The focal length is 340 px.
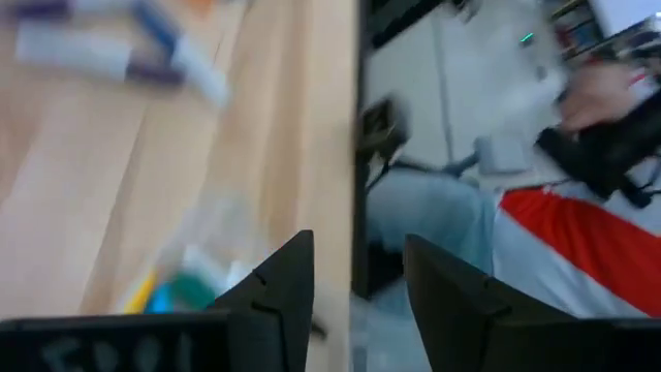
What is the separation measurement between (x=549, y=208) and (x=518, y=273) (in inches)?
5.79

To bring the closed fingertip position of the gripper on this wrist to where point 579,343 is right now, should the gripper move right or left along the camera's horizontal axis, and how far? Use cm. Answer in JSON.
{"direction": "right", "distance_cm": 2.1}

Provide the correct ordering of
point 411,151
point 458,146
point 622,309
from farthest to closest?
point 458,146 → point 411,151 → point 622,309

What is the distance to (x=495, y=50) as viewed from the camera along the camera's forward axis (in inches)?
142.37

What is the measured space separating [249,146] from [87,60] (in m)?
0.113

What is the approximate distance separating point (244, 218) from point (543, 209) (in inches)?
25.58

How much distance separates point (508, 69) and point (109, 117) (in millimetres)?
4352

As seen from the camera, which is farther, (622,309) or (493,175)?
(493,175)

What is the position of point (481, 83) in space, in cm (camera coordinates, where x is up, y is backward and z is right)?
(98.1, -308.2, 137.4)

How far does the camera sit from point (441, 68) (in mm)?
2586

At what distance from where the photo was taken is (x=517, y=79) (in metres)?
3.866

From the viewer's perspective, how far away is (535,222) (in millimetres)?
657

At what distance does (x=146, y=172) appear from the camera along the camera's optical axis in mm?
206

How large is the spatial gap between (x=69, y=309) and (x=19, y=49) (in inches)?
5.64

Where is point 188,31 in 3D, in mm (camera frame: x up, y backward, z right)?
(121, -256, -112)

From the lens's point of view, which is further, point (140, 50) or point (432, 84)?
point (432, 84)

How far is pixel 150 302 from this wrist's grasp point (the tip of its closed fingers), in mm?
137

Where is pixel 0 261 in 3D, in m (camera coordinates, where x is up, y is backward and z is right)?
(-0.034, -0.153, -0.154)

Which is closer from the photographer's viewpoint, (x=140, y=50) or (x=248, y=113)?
(x=140, y=50)

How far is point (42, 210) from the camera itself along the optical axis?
0.553 feet

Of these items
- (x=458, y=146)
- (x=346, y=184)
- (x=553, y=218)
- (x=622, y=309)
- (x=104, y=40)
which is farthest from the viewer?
(x=458, y=146)

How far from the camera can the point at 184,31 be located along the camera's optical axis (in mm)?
253

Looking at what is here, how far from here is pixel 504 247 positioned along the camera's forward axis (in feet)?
2.213

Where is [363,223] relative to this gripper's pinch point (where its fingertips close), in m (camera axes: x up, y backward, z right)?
(-0.014, -0.212, 0.018)

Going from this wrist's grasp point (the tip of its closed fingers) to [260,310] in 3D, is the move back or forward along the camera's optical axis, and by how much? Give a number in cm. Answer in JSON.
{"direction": "back", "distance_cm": 5.0}

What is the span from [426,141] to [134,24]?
203.3 cm

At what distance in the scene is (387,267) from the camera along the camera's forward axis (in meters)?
0.743
